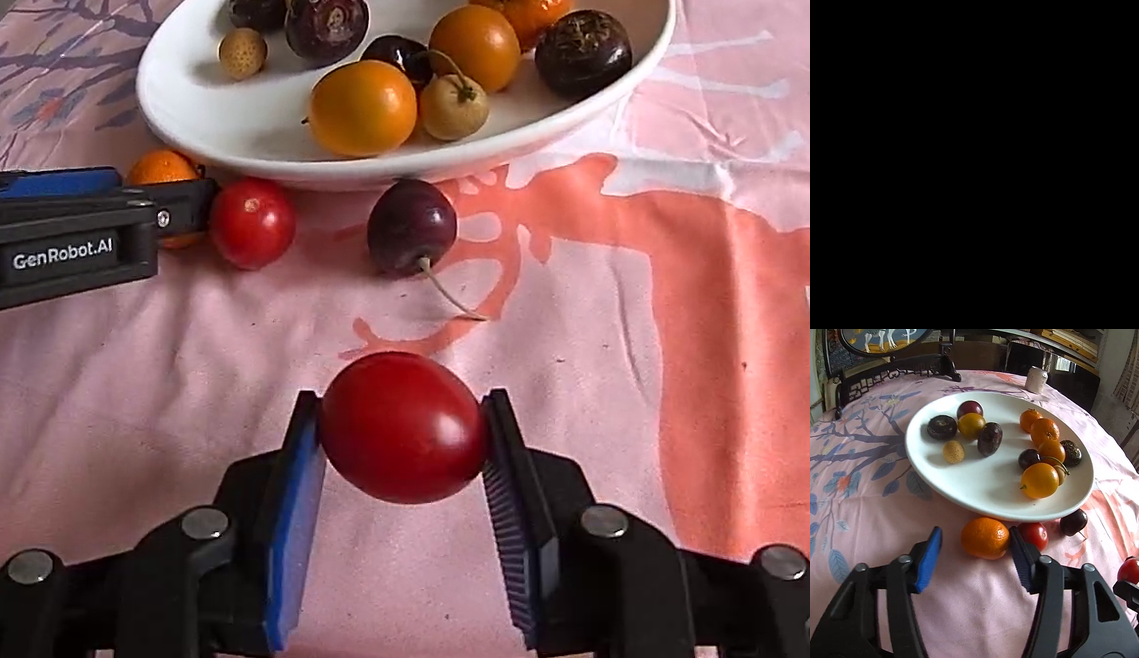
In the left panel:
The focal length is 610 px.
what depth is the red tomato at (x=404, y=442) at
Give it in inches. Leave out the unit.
4.2

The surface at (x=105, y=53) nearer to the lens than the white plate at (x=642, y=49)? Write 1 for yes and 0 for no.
0

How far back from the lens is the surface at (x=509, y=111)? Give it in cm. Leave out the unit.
22.6

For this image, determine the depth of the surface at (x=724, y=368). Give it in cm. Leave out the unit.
15.8

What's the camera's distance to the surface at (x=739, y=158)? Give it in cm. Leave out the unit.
19.9

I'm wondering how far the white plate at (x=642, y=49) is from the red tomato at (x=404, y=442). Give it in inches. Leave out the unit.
7.2

